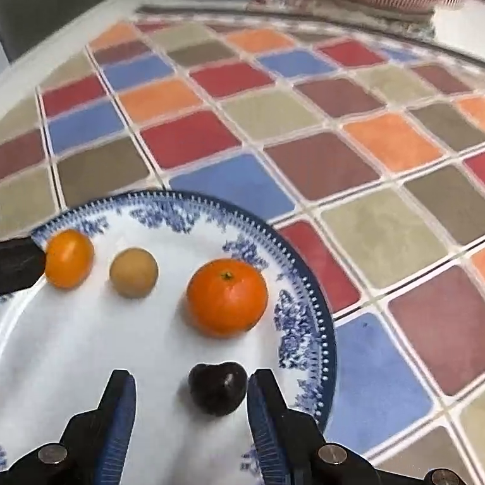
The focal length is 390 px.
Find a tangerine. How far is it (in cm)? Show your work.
Position in the image: (71, 250)
Edge pixels: (67, 289), (71, 230)
Size in pixels = √((71 - 67)² + (289 - 230)²) = 59 px
Actual size ≈ 3.5 cm
Distance = focal length × actual size / size in pixels = 390 × 3.5 / 59 = 23.1 cm
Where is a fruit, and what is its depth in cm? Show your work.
Position in the image: (225, 295)
Edge pixels: (188, 309), (264, 284)
Size in pixels = √((264 - 188)² + (309 - 284)²) = 80 px
Actual size ≈ 3.9 cm
Distance = focal length × actual size / size in pixels = 390 × 3.9 / 80 = 19.0 cm
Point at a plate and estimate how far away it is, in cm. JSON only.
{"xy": [35, 355], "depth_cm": 21.0}
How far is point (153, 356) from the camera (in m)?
0.20
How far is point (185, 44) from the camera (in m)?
0.41
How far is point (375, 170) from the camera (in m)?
0.26
